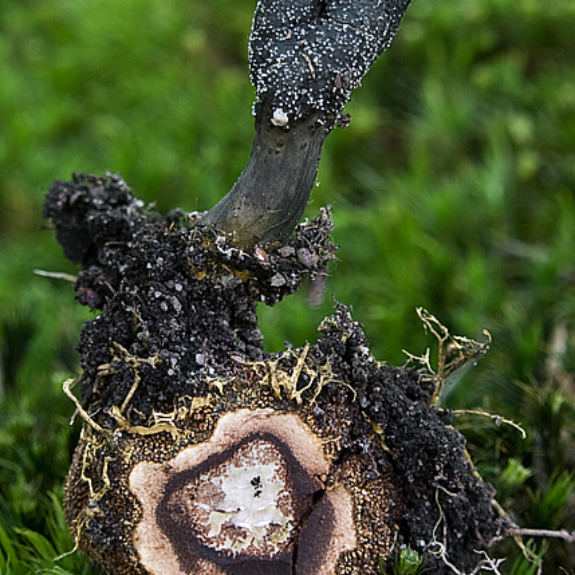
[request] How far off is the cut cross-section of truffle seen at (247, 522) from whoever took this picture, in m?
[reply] Approximately 0.096 meters.
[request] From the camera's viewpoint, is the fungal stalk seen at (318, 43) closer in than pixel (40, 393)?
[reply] yes
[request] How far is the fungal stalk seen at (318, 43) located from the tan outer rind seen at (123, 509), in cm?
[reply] approx 3.8 centimeters
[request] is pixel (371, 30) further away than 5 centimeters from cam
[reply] yes
